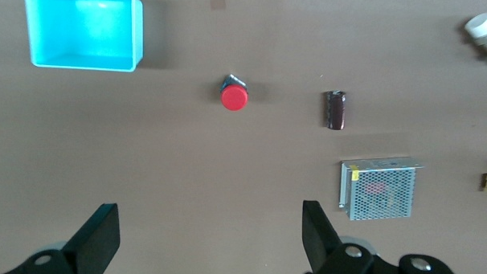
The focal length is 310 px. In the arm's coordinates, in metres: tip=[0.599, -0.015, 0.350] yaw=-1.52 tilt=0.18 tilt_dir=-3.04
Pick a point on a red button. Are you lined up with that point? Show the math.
Red button: pixel (234, 96)
Where the gripper would land: (223, 72)
Gap right in the image ≈ 0.015 m
Gap up in the image ≈ -0.021 m
Image right, in the arm's axes = (cos(yaw), sin(yaw)) = (cos(-1.52), sin(-1.52)) = (0.051, -0.999)
Image up, in the arm's axes = (-sin(yaw), cos(yaw)) = (0.999, 0.051)
Move = gap right × image right + gap up × image up = 0.015 × (0.051, -0.999) + (-0.021) × (0.999, 0.051) = (-0.020, -0.016) m
New position = tip + move = (0.599, -0.015) + (-0.020, -0.016) = (0.579, -0.031) m
Length of the move = √((-0.020)² + (-0.016)²) = 0.026 m
Lined up (within 0.02 m)? 0.026 ≥ 0.02, so no
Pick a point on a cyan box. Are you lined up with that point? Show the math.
Cyan box: pixel (86, 63)
Where the gripper would land: (223, 72)
Gap right in the image ≈ -0.203 m
Gap up in the image ≈ 0.027 m
Image right, in the arm's axes = (cos(yaw), sin(yaw)) = (cos(-1.52), sin(-1.52)) = (0.051, -0.999)
Image up, in the arm's axes = (-sin(yaw), cos(yaw)) = (0.999, 0.051)
Move = gap right × image right + gap up × image up = -0.203 × (0.051, -0.999) + 0.027 × (0.999, 0.051) = (0.017, 0.204) m
New position = tip + move = (0.599, -0.015) + (0.017, 0.204) = (0.616, 0.189) m
Length of the move = √(0.017² + 0.204²) = 0.205 m
Lined up (within 0.02 m)? 0.205 ≥ 0.02, so no
